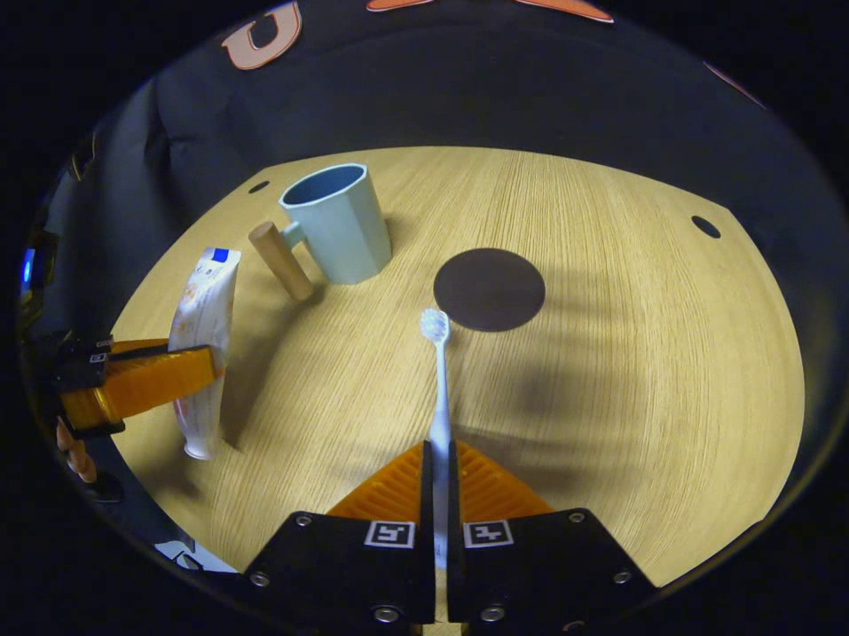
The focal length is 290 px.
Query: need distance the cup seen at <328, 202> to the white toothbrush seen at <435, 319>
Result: My estimate is 12.3 cm.
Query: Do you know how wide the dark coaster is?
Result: Looks like 8.9 cm.
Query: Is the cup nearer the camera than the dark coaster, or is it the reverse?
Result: That would be the cup.
